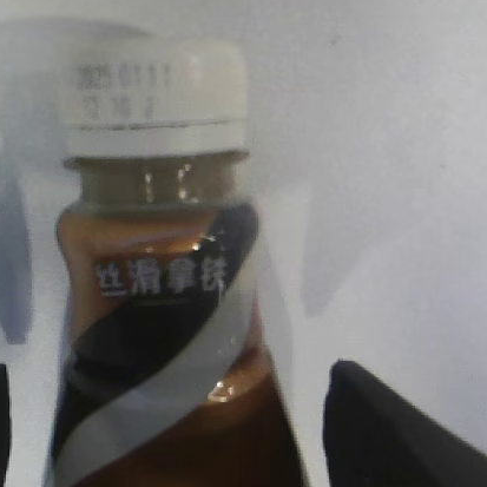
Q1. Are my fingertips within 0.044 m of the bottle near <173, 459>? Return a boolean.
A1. true

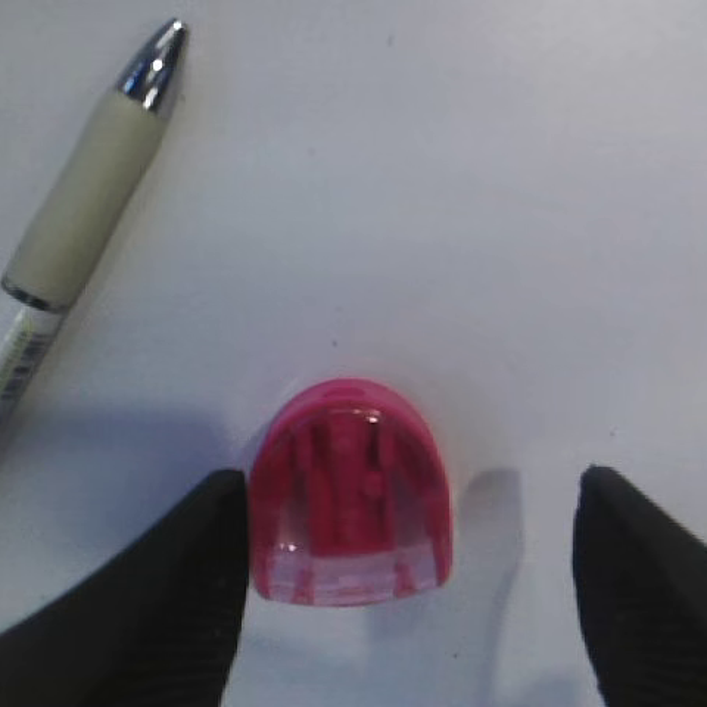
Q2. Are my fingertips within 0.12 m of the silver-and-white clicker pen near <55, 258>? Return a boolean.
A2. true

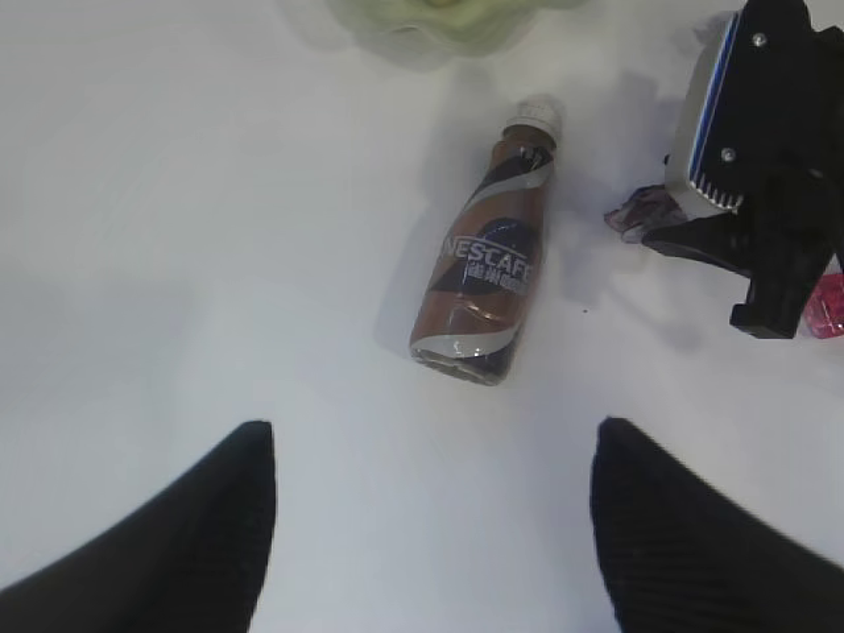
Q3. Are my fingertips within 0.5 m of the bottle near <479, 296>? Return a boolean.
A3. true

